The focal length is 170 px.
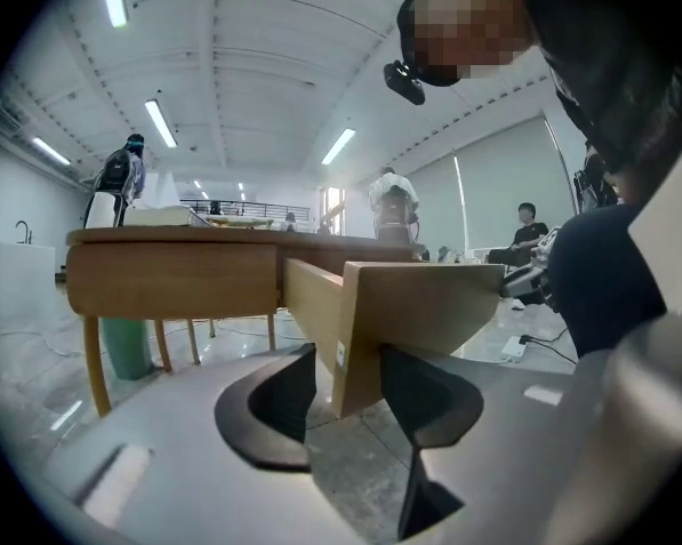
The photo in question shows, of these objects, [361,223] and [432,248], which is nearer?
[432,248]

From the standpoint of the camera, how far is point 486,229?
2.252 meters

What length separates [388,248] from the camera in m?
0.376

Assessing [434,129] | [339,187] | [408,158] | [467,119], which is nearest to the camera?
[467,119]

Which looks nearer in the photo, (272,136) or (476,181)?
(476,181)

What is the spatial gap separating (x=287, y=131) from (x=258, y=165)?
1.426 meters

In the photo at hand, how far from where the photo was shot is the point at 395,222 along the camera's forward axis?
1616 millimetres

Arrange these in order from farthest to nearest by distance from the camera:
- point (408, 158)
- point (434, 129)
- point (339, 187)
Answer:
point (339, 187) → point (408, 158) → point (434, 129)

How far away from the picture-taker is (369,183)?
14.936 ft

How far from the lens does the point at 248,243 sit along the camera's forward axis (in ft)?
0.801

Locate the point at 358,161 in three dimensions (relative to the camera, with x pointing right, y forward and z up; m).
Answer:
(0.407, 3.724, 2.713)

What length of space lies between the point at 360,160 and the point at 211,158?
11.675ft

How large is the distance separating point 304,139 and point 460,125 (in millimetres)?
2991

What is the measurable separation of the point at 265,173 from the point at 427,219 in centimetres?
397.2

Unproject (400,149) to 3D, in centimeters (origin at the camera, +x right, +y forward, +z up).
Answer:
(130.0, 314.2, 271.5)

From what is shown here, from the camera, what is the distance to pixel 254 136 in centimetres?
258.7

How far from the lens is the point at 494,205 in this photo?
6.811 ft

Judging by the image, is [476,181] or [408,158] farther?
[408,158]

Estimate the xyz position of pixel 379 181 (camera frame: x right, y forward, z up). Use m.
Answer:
(0.423, 1.712, 1.003)

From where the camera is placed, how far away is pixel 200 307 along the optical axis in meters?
0.223

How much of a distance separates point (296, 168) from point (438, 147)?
11.077ft

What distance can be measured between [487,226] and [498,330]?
2.323 meters

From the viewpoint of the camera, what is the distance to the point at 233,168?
3.336 meters
